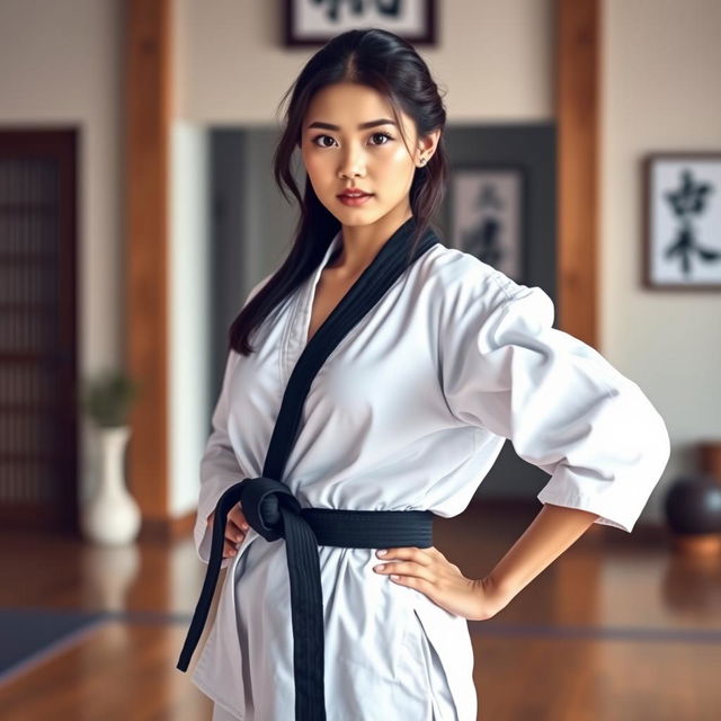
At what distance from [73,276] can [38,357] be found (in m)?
0.48

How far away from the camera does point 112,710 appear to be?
370 centimetres

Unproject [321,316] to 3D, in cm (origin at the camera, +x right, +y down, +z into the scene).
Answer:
(-5, -6, 163)

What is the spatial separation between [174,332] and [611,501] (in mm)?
5477

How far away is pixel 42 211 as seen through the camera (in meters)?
6.88

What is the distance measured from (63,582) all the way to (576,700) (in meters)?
2.51

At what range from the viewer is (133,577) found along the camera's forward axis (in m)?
5.61

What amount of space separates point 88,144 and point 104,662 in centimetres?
329

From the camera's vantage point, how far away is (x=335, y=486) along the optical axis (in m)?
1.54

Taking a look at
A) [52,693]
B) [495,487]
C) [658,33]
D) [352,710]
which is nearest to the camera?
[352,710]

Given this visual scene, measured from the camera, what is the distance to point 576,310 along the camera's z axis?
641 centimetres

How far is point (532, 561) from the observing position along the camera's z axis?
1.50 meters

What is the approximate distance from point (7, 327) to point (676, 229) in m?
3.48

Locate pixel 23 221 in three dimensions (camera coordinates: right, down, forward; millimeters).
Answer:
(-1766, -728, 6887)

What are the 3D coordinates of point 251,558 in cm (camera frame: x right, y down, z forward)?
(-14, 25, 164)

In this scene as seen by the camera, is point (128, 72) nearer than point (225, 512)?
No

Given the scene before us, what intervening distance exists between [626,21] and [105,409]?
3169 mm

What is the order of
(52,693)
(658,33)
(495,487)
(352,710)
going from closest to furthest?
(352,710), (52,693), (658,33), (495,487)

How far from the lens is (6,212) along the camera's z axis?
6.90 m

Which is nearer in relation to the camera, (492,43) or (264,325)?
(264,325)

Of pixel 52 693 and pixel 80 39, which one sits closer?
pixel 52 693

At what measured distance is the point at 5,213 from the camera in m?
6.90

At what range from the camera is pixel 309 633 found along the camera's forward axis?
5.03 ft
